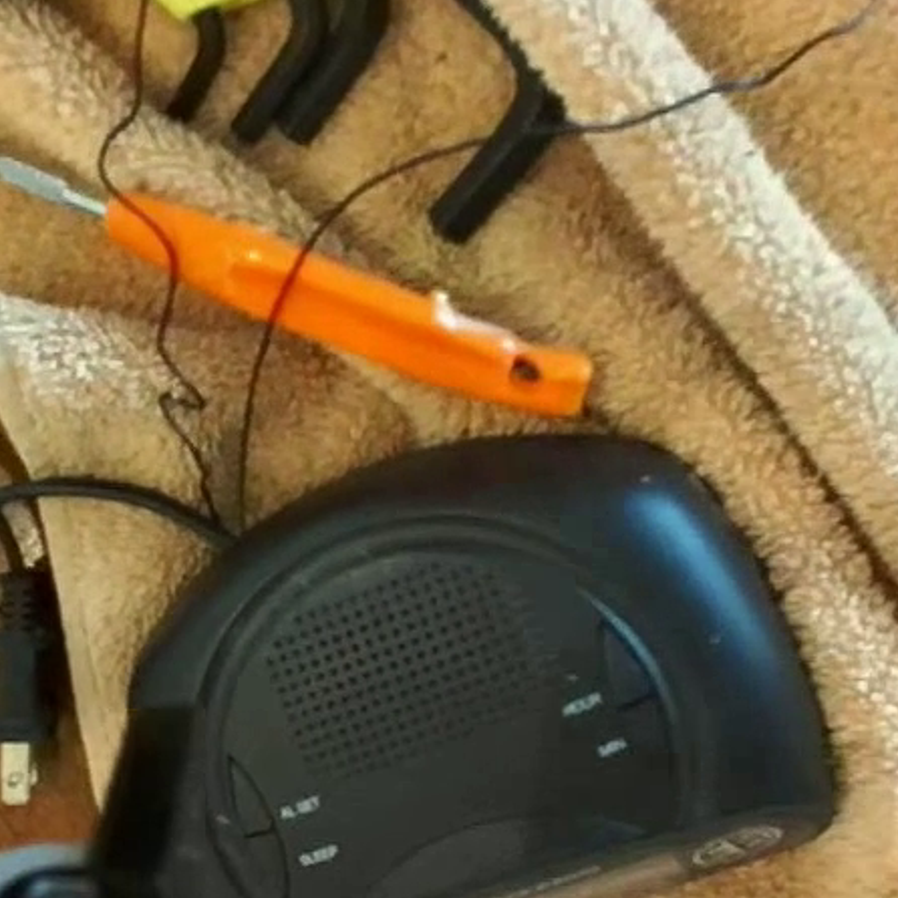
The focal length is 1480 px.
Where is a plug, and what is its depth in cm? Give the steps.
Position in the image: (21, 713)
Endpoints: (4, 802), (34, 566)
Size in pixels = √((34 - 4)² + (802 - 566)²) = 238 px
Real size ≈ 5.6 cm
Distance = focal length × real size / size in pixels = 1480 × 5.6 / 238 = 34.8 cm
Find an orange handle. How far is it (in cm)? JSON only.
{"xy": [395, 327], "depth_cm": 29.3}
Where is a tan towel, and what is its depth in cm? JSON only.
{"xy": [808, 256], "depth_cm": 27.8}
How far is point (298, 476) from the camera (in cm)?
32.4
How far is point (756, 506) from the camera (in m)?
0.29
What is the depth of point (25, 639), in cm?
33.9
